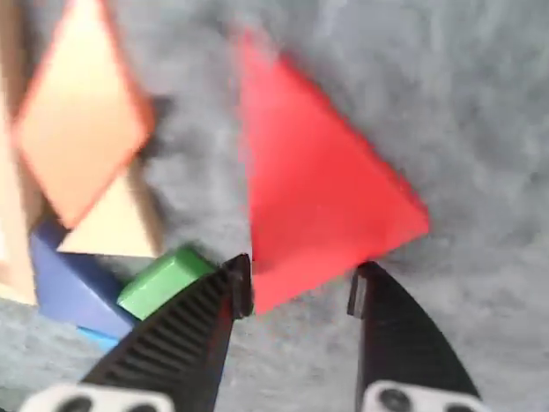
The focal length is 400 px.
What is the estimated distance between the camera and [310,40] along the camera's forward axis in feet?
0.28

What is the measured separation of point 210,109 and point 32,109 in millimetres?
43

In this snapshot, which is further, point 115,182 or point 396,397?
point 115,182

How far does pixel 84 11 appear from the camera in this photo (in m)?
0.08

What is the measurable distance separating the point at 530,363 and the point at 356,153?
109 mm

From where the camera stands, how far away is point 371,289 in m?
0.11

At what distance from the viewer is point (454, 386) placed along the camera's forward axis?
0.257 feet

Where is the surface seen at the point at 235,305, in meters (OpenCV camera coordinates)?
(-0.011, 0.028, 0.111)

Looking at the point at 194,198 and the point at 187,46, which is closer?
the point at 187,46

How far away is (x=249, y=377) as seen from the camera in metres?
0.17

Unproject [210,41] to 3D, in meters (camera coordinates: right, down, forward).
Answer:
(-0.014, -0.036, 0.088)

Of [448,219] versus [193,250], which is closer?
[448,219]

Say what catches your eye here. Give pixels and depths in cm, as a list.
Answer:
- orange parallelogram (80, 138): 10.0 cm
- red triangle (317, 206): 10.7 cm

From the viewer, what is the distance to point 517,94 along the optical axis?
87mm

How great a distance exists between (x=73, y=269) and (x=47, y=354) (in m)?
0.08

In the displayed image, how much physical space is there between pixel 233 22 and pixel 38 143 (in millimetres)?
60

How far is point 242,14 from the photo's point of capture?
0.08 meters

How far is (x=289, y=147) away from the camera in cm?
9.8
